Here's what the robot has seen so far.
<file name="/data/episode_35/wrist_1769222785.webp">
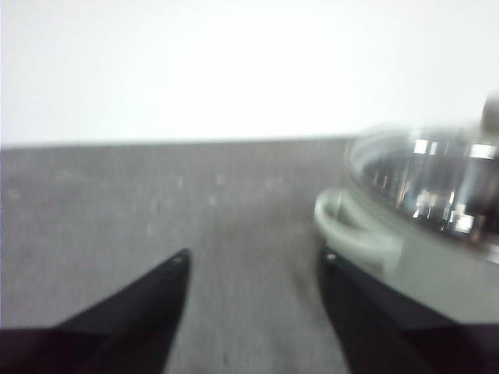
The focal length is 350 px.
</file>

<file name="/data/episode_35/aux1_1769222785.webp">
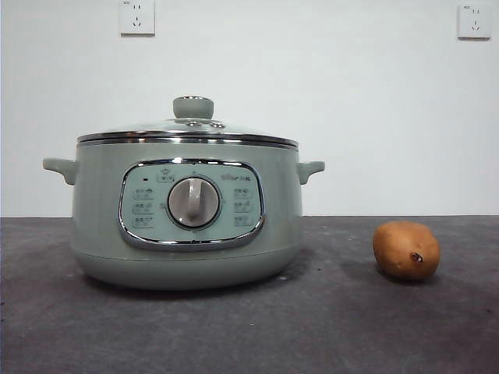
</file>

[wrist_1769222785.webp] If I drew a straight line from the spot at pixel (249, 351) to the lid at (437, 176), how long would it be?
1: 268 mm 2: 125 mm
1
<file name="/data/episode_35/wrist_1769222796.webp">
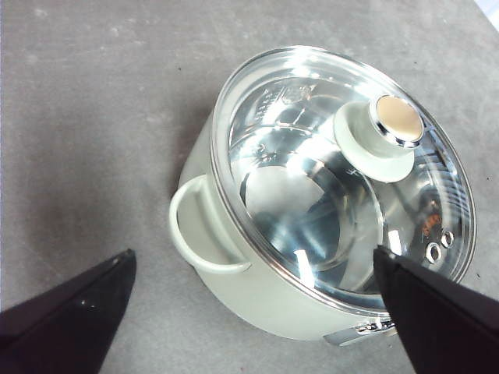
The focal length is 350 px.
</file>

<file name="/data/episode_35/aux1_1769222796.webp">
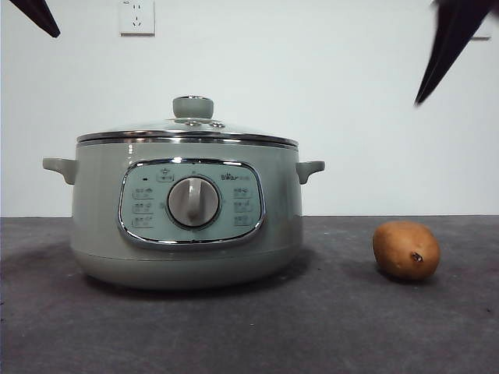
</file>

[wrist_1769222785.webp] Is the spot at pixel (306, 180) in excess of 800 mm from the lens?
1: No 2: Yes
1
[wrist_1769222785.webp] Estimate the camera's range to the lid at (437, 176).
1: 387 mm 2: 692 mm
1
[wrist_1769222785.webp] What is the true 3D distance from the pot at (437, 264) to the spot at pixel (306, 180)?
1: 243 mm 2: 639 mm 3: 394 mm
3
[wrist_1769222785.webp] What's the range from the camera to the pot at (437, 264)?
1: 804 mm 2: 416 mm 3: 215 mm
3
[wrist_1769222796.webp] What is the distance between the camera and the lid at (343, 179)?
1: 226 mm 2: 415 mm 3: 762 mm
2
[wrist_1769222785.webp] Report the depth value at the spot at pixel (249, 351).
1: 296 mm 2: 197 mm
1
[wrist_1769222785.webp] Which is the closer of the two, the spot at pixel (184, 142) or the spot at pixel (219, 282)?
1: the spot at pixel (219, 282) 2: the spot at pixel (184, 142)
1
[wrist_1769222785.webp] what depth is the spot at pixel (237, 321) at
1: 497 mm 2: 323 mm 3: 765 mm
2
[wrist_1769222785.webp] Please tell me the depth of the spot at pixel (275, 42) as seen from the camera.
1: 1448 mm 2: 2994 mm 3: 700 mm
3
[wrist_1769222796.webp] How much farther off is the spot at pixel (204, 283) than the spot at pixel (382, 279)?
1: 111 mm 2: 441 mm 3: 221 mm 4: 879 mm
3
